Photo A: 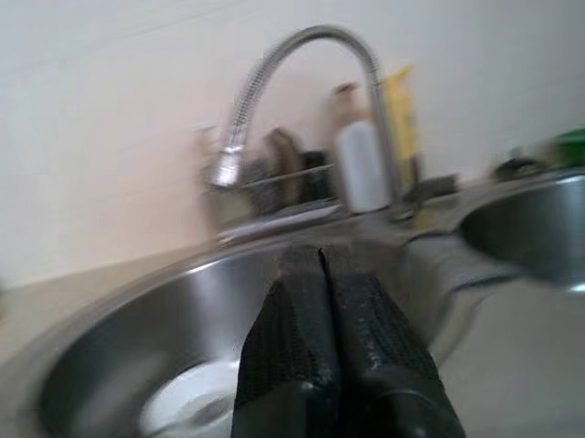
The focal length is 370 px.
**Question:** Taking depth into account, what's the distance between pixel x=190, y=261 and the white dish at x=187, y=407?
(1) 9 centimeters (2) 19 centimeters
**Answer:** 2

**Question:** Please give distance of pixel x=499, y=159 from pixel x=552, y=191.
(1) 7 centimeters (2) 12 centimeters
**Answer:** 2

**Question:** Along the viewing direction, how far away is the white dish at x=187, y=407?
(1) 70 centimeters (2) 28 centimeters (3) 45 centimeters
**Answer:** 3

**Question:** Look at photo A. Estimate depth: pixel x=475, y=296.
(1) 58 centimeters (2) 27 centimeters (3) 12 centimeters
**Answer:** 2

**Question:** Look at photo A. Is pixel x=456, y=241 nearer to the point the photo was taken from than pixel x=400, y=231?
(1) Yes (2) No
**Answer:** 1

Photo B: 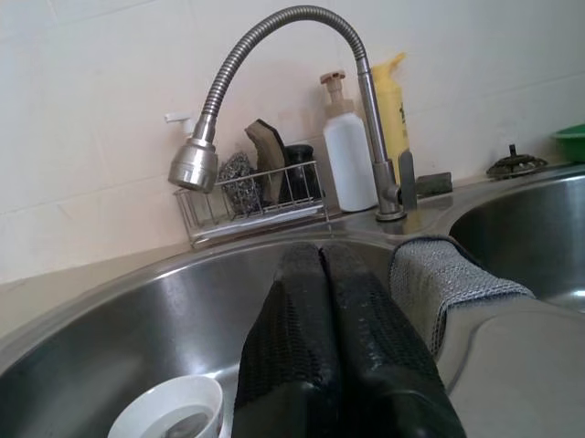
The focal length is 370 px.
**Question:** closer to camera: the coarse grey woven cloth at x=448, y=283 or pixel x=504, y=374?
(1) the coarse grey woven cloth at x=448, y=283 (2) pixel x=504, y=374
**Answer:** 2

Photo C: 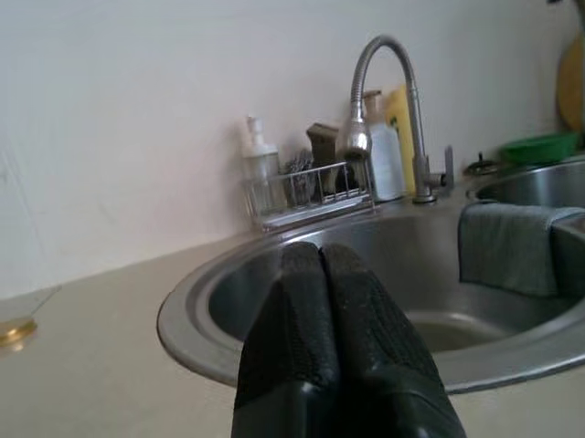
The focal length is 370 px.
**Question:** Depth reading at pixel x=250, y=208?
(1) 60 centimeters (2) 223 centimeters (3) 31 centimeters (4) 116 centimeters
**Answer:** 1

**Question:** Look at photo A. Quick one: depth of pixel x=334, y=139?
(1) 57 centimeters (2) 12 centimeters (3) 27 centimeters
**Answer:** 1

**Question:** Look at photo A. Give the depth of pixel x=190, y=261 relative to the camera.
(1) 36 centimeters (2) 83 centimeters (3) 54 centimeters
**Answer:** 3

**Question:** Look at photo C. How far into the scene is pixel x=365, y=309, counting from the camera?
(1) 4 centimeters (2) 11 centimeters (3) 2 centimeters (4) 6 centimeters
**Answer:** 4

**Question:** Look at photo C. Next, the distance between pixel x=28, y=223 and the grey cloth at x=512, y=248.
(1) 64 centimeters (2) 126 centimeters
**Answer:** 1

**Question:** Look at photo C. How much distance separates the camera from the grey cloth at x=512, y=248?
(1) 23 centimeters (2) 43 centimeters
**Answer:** 2

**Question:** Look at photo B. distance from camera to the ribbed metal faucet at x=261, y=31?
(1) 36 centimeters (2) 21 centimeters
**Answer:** 1

